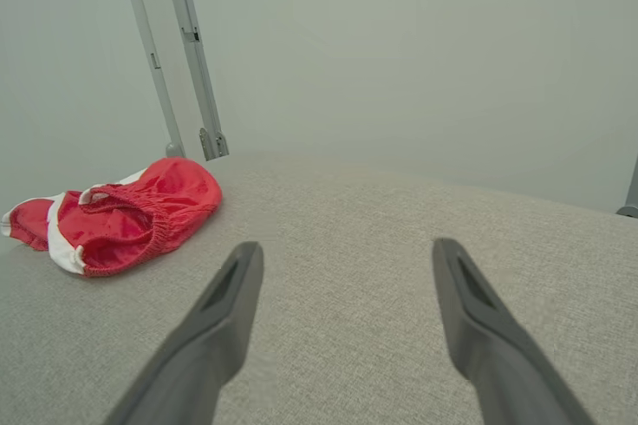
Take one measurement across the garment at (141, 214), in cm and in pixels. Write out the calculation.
Real size ≈ 20.8 cm
Opposite edges: (33, 248), (220, 191)
Size in pixels = √((220 - 33)² + (248 - 191)²) = 195 px
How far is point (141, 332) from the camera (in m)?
0.31
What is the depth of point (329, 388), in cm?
24.9
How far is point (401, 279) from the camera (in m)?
0.32
